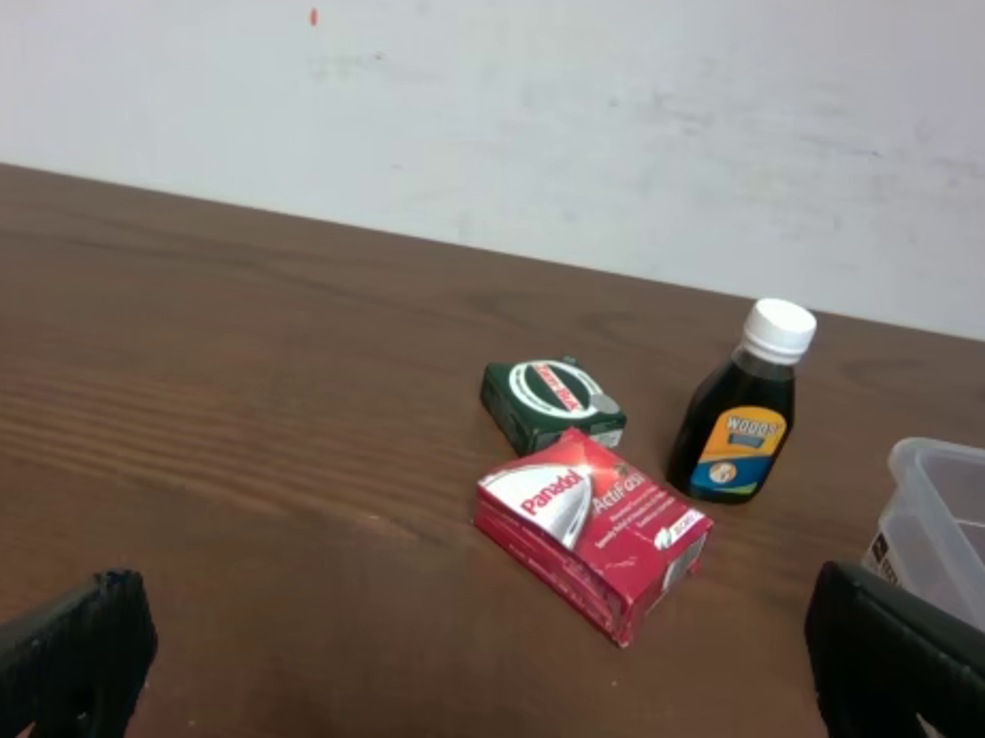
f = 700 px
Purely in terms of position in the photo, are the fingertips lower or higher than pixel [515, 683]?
Higher
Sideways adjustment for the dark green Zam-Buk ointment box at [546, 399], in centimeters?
Right: 4.6 centimeters
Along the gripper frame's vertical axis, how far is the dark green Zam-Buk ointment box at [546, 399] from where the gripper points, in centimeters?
Down: 12.1 centimeters
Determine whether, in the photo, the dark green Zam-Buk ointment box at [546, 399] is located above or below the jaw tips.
Above
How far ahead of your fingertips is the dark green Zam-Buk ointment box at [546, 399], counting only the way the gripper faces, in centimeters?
26.7 centimeters
